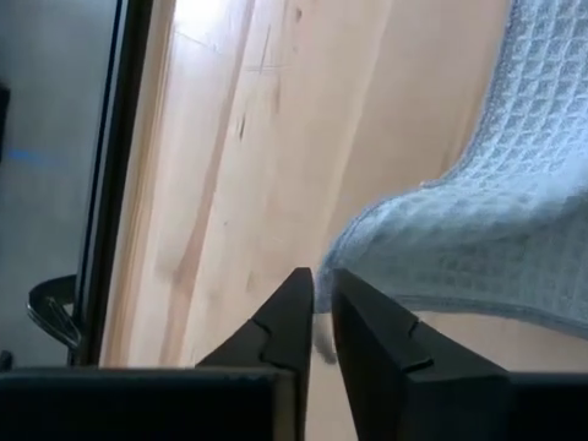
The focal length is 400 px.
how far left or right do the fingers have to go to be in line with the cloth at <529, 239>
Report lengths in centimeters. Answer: 8.2 cm right
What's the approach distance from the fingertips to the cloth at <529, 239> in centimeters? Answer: 4.2 cm
